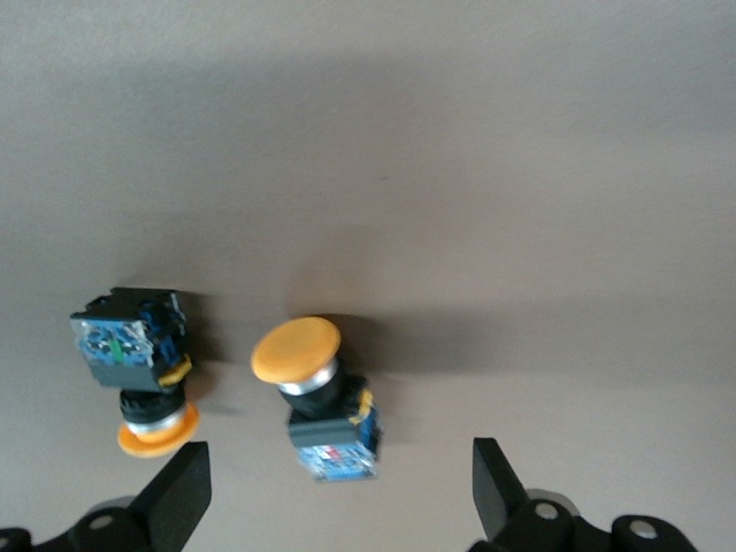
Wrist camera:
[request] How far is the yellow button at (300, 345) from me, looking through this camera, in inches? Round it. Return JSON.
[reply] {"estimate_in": 7}
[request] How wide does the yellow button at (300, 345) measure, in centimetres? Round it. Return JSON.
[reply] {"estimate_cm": 4}
